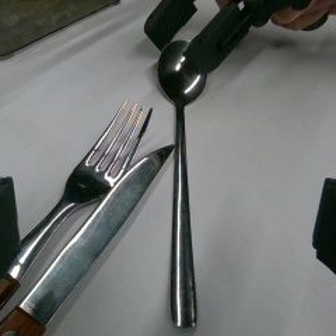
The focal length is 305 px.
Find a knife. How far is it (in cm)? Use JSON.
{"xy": [97, 226], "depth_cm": 13.8}
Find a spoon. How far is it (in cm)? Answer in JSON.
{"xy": [181, 210], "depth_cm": 14.9}
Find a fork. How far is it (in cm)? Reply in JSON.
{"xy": [83, 184], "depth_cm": 15.0}
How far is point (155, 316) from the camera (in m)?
0.12
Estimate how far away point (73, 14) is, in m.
0.24
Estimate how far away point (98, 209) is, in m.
0.14
